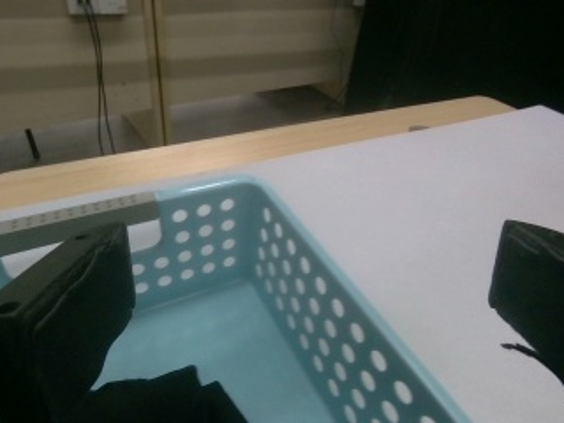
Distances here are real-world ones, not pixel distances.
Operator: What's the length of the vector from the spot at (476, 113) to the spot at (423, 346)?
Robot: 51.3 cm.
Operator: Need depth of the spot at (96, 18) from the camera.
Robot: 116.7 cm.
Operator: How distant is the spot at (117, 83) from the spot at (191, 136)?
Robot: 41.6 cm.
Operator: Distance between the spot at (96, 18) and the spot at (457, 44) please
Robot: 117.9 cm.
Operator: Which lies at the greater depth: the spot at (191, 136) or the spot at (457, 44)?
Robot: The spot at (191, 136).
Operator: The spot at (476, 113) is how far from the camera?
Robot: 63.9 cm.
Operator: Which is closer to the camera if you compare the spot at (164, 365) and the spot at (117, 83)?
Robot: The spot at (164, 365).
